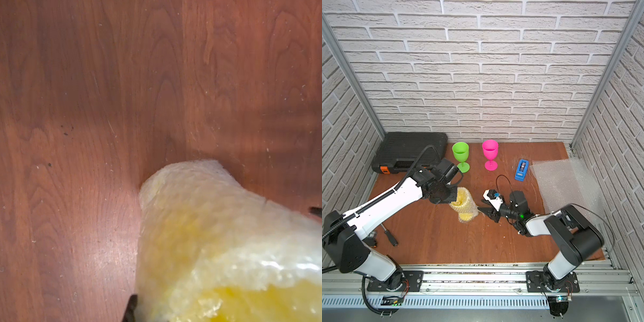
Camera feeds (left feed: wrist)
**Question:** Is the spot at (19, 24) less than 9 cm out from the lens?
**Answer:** no

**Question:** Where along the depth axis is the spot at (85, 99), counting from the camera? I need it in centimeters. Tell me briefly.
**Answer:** The camera sees the spot at (85, 99) at a depth of 22 cm.

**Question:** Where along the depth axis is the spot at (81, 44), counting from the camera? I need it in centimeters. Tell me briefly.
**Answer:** Seen from the camera, the spot at (81, 44) lies at a depth of 21 cm.

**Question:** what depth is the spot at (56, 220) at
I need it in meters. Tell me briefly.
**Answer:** The spot at (56, 220) has a depth from the camera of 0.22 m.

